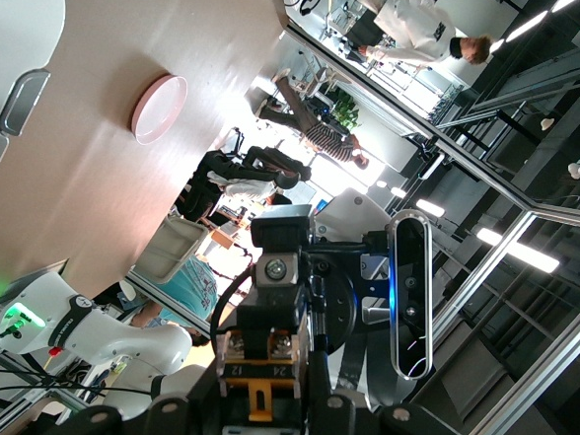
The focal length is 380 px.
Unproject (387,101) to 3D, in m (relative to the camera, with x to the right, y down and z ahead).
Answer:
(0.328, -0.392, 1.295)

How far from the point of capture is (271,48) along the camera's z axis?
1.370 m

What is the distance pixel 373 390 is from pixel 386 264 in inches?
4.54

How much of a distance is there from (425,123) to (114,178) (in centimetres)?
97.3

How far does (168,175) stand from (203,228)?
1.724 ft

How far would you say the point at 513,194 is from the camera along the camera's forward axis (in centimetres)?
126.0

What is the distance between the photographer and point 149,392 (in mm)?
817

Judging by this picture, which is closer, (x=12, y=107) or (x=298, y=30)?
(x=12, y=107)

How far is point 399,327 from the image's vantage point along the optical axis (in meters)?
0.256

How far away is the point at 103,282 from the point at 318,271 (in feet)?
4.237

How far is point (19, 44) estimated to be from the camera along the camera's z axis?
0.974ft

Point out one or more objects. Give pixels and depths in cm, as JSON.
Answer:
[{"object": "switch", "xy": [261, 381], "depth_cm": 12.3}]

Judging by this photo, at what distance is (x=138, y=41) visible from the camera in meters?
0.687

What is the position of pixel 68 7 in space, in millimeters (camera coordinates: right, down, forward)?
(-294, -278, 513)

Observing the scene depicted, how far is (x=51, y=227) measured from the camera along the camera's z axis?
2.671 feet

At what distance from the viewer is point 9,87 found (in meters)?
0.313

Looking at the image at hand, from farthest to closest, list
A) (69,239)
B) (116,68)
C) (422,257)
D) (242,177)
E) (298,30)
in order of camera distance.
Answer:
(242,177), (298,30), (69,239), (116,68), (422,257)

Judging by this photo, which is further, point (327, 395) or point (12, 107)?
point (12, 107)
